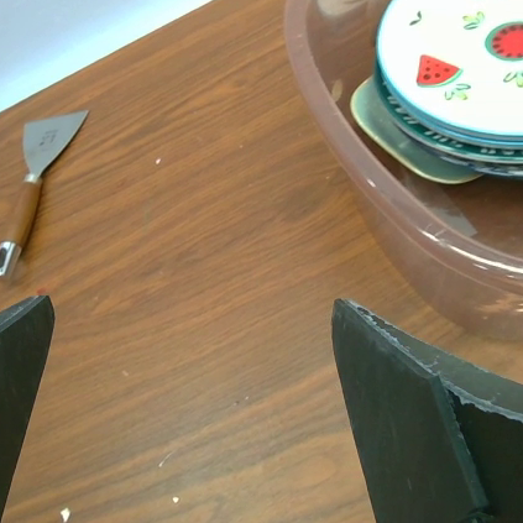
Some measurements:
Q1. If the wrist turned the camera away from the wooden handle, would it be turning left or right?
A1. Right

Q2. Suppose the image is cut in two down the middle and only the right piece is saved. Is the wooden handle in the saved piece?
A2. No

